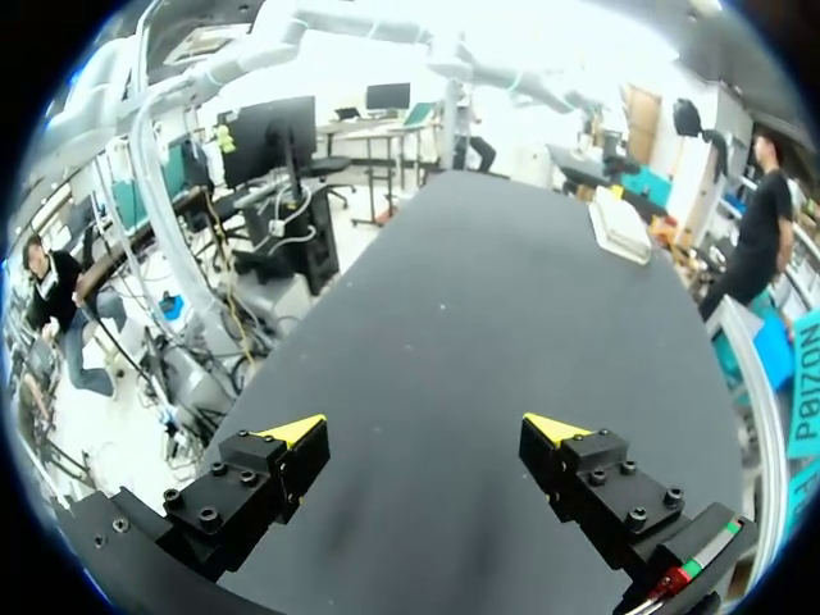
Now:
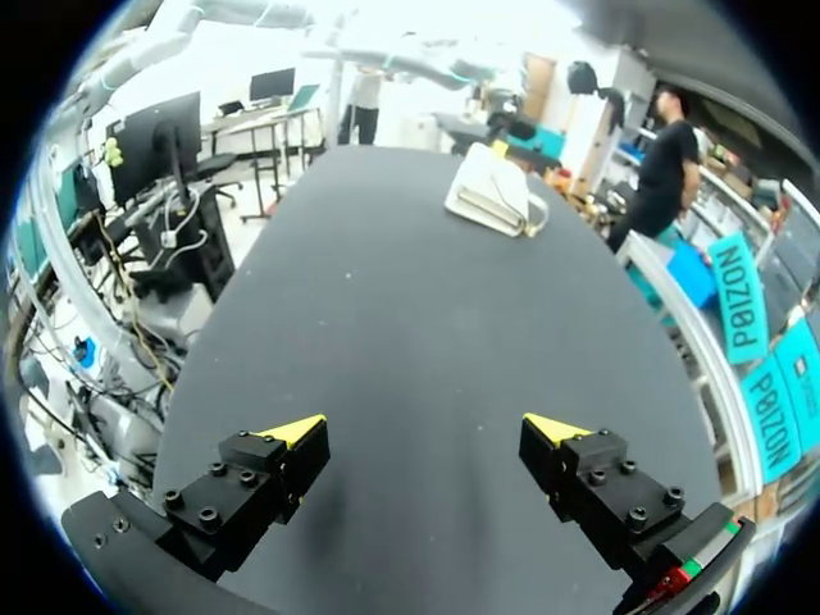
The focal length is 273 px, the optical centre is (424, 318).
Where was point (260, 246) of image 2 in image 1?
[363, 262]
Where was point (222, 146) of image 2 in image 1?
[337, 149]
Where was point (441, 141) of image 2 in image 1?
[553, 175]
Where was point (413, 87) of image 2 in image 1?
[527, 116]
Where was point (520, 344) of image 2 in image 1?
[586, 406]
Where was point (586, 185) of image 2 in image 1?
[690, 237]
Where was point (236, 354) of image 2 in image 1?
[322, 357]
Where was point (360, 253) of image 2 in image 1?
[457, 287]
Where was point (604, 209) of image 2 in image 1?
[704, 266]
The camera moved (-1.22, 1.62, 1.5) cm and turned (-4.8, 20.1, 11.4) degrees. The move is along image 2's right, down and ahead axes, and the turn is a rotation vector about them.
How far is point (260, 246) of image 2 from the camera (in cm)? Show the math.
In image 1: (363, 262)
Lens distortion: too large to triangulate
Depth ≈ 30.8 cm
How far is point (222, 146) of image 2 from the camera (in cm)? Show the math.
In image 1: (337, 149)
Lens distortion: too large to triangulate
Depth ≈ 231.8 cm
